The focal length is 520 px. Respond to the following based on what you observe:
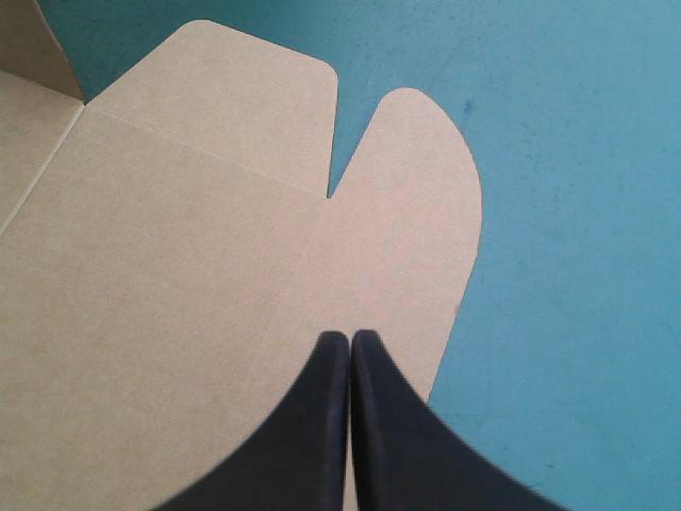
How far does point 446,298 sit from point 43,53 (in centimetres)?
29.7

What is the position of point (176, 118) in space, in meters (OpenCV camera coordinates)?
(-0.111, -0.076, 0.360)

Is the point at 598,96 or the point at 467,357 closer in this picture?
the point at 467,357

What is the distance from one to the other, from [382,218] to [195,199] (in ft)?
0.398

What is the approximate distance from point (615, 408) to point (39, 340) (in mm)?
333

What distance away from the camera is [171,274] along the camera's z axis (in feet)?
1.060

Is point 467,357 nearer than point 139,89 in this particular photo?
Yes

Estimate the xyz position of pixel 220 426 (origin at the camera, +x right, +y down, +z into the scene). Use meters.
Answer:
(-0.066, 0.109, 0.294)

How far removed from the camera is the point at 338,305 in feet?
1.042

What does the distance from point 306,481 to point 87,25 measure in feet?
1.343

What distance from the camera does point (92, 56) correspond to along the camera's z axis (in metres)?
0.376

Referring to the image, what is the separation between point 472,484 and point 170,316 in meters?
0.277

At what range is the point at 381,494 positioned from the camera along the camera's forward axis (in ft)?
0.204

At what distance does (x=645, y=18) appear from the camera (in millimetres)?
392

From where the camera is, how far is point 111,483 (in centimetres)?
28.4

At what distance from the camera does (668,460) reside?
292 mm

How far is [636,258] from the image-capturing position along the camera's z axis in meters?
0.330

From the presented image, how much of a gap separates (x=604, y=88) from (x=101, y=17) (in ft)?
1.196

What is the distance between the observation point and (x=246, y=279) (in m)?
0.322

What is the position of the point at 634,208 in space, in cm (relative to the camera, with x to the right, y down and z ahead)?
(19.0, -1.5, 34.2)
